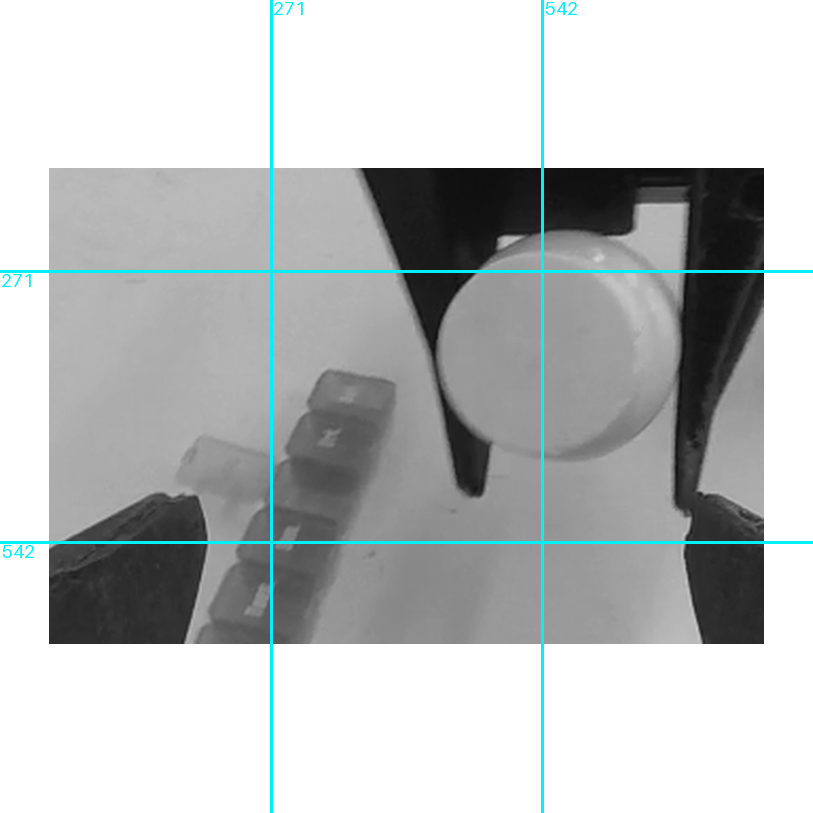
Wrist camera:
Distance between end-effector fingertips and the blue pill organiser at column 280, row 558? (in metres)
0.212 m
